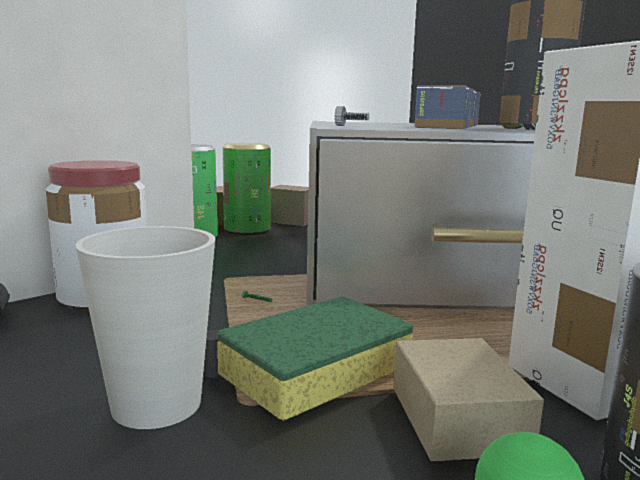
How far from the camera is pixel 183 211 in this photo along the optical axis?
1.889 feet

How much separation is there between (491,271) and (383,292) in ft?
0.303

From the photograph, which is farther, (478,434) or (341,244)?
(341,244)

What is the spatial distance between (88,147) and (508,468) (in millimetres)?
440

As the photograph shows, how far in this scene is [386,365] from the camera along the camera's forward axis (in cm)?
34.3

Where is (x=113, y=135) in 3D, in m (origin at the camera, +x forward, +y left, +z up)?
(0.507, 0.196, 0.099)

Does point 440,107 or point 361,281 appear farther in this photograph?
point 440,107

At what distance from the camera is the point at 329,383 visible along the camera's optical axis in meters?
0.311

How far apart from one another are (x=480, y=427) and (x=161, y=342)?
0.543 ft

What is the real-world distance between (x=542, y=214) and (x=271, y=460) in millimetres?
213

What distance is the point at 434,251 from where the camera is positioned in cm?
44.6

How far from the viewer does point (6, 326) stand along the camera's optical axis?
1.372 feet

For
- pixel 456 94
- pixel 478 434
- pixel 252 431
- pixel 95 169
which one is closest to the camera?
pixel 478 434

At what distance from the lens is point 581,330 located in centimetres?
30.7

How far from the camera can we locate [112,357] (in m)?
0.278

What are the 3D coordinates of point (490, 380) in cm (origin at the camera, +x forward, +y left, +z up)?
(27.9, -8.9, -7.3)

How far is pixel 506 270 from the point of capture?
1.476ft

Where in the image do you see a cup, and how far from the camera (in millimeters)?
(149, 318), 268 millimeters
